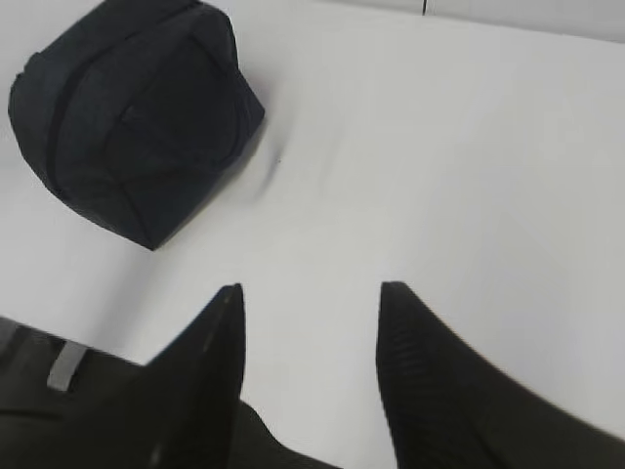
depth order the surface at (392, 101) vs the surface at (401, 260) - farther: the surface at (392, 101)
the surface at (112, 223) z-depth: 498 mm
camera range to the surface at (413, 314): 100 mm
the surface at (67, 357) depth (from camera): 496 mm
